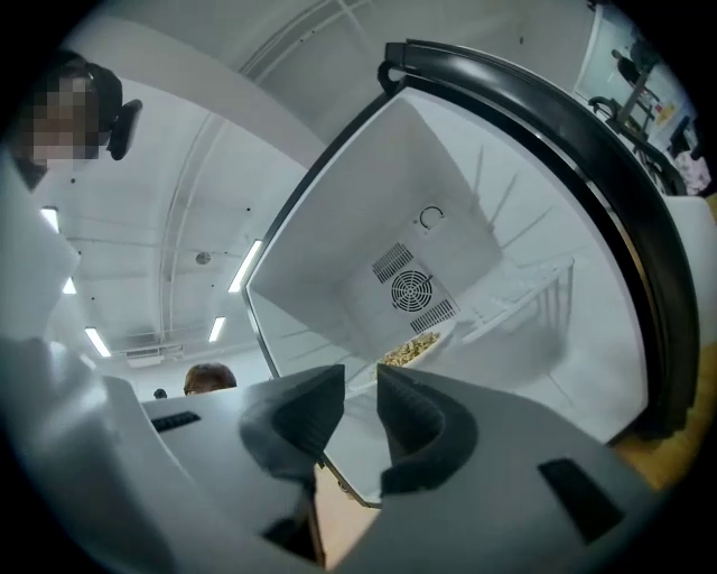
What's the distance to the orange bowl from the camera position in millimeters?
not in this picture
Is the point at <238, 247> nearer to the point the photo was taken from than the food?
nope
